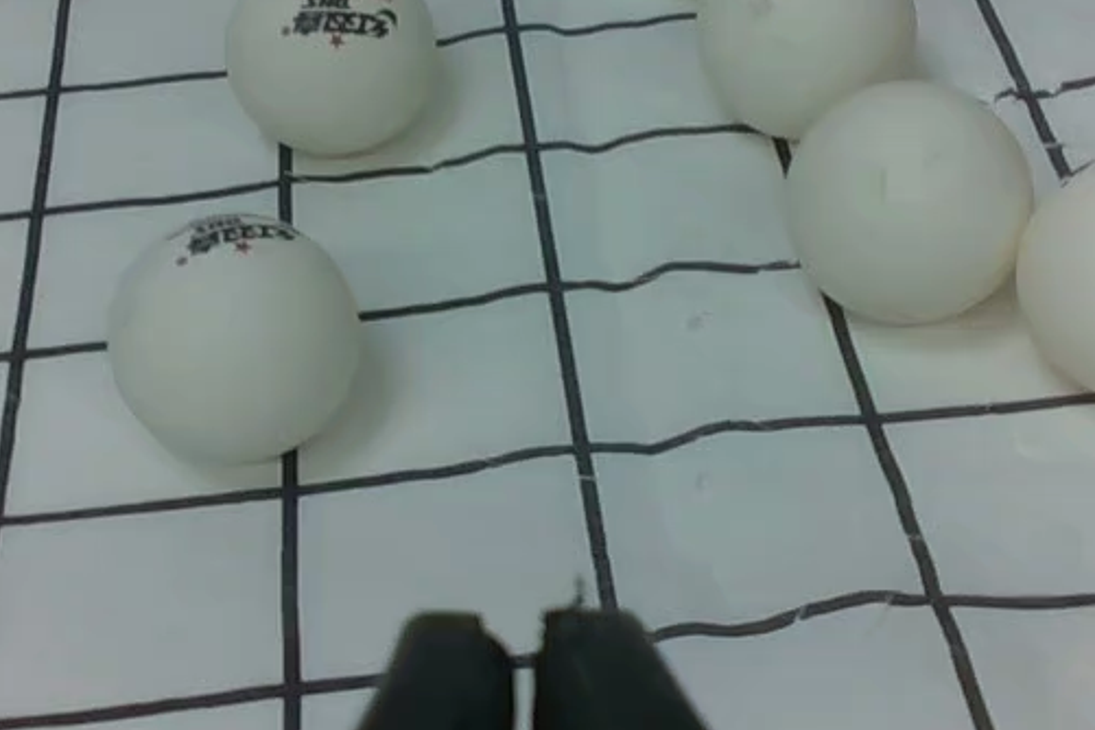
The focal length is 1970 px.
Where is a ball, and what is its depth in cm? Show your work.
Position in the image: (910, 178)
Edge pixels: (868, 318), (943, 85)
Span in pixels = sqrt((943 - 868)^2 + (318 - 85)^2) = 245 px
Physical span ≈ 4.0 cm
Distance = focal length * physical span / span in pixels = 1970 * 4.0 / 245 = 32.2 cm
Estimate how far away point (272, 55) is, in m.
0.36
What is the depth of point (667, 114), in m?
0.39
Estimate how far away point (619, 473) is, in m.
0.32
